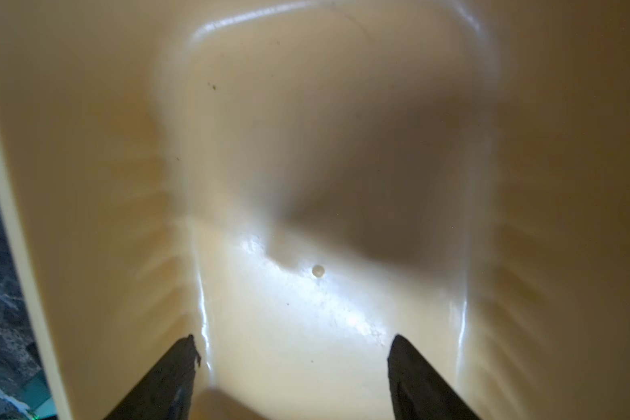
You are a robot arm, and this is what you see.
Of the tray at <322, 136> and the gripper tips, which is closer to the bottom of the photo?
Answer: the gripper tips
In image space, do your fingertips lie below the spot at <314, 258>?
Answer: yes
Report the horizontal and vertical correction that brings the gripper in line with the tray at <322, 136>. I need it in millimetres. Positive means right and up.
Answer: [14, 55]
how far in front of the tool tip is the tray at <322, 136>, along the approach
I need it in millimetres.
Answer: 54
